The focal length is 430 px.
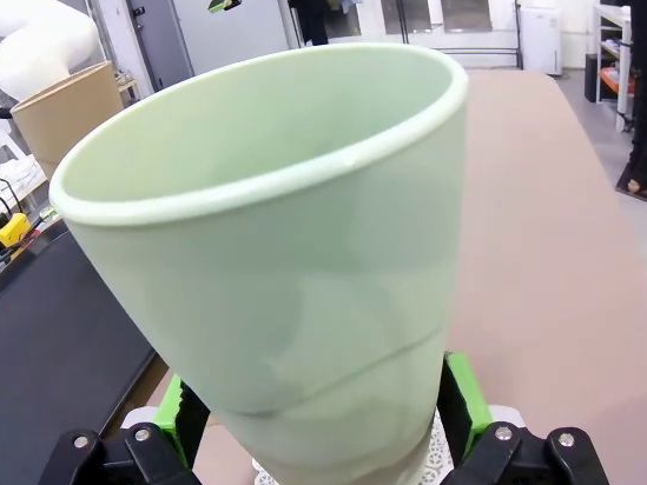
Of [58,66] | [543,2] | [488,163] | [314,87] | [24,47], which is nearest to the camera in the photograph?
[314,87]

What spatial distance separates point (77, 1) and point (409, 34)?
2808mm

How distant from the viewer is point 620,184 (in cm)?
170.0

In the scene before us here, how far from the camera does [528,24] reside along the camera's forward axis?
288.3 centimetres

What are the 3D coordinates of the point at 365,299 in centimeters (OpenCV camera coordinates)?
(0.7, 0.9, 6.7)

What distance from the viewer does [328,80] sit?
0.349 ft

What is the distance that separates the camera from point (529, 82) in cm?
51.9

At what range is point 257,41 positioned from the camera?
3.711 m

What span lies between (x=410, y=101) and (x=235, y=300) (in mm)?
61

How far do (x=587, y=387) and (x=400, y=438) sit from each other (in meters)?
0.130

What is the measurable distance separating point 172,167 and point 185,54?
4.480 meters

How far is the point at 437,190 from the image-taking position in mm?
64

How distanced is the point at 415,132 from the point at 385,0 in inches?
151.40

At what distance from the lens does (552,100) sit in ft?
1.505

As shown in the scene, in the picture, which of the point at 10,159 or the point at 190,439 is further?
the point at 10,159

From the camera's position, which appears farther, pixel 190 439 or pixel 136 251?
pixel 190 439

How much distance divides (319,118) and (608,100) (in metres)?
3.164

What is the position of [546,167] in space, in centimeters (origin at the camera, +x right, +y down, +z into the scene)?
(19.5, -6.6, 33.7)

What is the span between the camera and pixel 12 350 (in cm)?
26.7

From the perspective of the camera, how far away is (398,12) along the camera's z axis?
3296 millimetres

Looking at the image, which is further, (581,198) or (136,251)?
(581,198)

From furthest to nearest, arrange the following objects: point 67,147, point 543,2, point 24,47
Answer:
point 543,2
point 24,47
point 67,147

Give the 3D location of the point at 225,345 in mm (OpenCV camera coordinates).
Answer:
(-16, 17, 69)
